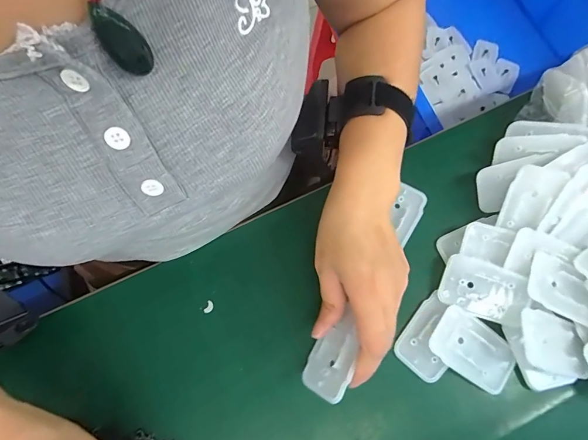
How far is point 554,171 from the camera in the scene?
0.290m

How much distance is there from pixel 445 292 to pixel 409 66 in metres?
0.193

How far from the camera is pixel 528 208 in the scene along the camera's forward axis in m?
0.301

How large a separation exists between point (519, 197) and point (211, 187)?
256 millimetres

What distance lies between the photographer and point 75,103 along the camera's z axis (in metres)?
0.161

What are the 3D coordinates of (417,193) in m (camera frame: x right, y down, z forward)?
(0.117, -0.025, 0.337)

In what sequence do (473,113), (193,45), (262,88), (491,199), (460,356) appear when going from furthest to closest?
1. (473,113)
2. (491,199)
3. (460,356)
4. (262,88)
5. (193,45)

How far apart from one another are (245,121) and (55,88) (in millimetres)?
89

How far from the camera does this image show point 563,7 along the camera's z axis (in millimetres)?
611

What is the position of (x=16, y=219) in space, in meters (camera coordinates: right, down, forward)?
(-0.142, 0.000, 0.184)

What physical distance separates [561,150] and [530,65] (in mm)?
515

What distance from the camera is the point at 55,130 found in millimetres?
166

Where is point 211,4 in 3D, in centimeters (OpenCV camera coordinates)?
(-3.8, -9.8, 16.3)

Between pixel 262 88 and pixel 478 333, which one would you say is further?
pixel 478 333

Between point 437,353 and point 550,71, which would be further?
point 550,71

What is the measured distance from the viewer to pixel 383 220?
263 mm

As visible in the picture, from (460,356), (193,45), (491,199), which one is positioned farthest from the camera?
(491,199)

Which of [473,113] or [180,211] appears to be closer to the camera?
[180,211]

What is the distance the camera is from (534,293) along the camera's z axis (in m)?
0.287

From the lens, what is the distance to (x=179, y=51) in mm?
168

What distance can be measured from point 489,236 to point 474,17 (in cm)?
68.2

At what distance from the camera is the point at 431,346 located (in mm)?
286

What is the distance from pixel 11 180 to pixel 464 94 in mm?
653
